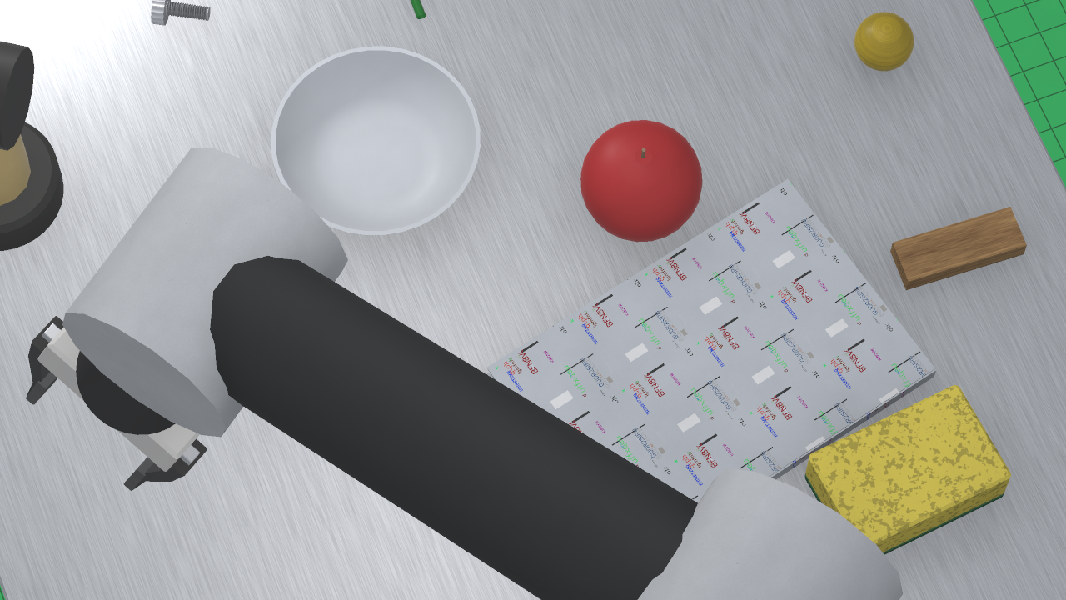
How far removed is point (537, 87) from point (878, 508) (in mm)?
381

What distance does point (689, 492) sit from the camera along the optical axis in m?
2.132

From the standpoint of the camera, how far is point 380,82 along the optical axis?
2243 millimetres

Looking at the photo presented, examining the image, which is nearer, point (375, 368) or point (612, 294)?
point (375, 368)

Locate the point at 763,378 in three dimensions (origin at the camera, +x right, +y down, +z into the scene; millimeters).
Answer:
(149, 51, 2163)

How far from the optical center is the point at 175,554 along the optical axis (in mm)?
2128

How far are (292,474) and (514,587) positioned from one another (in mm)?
161

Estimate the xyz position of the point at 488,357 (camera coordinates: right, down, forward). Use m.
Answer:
(-0.029, 0.037, 2.181)

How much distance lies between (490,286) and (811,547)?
667 mm

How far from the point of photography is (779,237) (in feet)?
7.224

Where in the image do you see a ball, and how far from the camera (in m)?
[884, 41], 2.230 m

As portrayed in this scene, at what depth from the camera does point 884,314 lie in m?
2.181

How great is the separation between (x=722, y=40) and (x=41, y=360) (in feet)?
1.866

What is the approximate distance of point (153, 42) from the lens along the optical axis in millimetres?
2270

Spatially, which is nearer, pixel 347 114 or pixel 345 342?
pixel 345 342

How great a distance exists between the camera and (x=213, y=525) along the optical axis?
2.136m

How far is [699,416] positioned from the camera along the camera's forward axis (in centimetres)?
215.3

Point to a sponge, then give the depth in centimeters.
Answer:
(910,471), 211.1 centimeters
